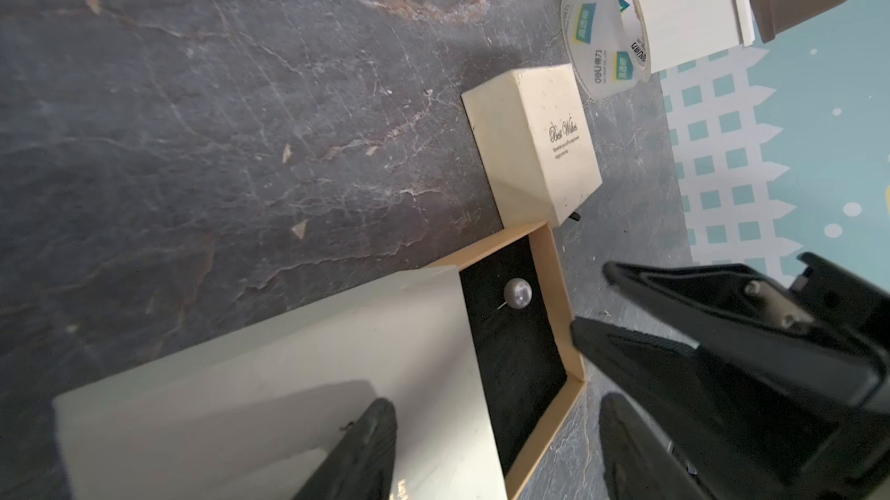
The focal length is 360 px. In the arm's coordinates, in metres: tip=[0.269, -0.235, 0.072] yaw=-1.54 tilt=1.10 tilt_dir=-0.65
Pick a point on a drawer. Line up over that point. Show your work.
Drawer: at (556, 293)
Spot straight below the gripper: (432, 406)
Gap right in the picture ~ 0.091 m
Gap up in the picture ~ 0.040 m
Picture right, in the arm's axes = (cos(yaw), sin(yaw)) = (cos(-1.54), sin(-1.54)) = (0.031, -1.000)
Picture up, in the arm's axes = (-sin(yaw), cos(yaw)) = (1.000, 0.031)
Move = gap right * picture right + gap up * picture up = 0.091 * (0.031, -1.000) + 0.040 * (1.000, 0.031) = (0.043, -0.090) m
New position = tip + move = (0.269, -0.235) + (0.043, -0.090) = (0.312, -0.325) m
Length of the move = sqrt(0.043**2 + (-0.090)**2) = 0.100 m
Lined up already (within 0.02 m)? 0.100 >= 0.02, so no
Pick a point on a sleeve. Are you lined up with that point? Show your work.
Sleeve: at (285, 404)
Spot straight below the gripper: (432, 406)
Gap right in the picture ~ -0.044 m
Gap up in the picture ~ 0.006 m
Picture right, in the arm's axes = (cos(yaw), sin(yaw)) = (cos(-1.54), sin(-1.54)) = (0.031, -1.000)
Picture up, in the arm's axes = (-sin(yaw), cos(yaw)) = (1.000, 0.031)
Move = gap right * picture right + gap up * picture up = -0.044 * (0.031, -1.000) + 0.006 * (1.000, 0.031) = (0.005, 0.044) m
New position = tip + move = (0.269, -0.235) + (0.005, 0.044) = (0.274, -0.191) m
Length of the move = sqrt(0.005**2 + 0.044**2) = 0.044 m
Lined up (within 0.02 m)? 0.044 >= 0.02, so no
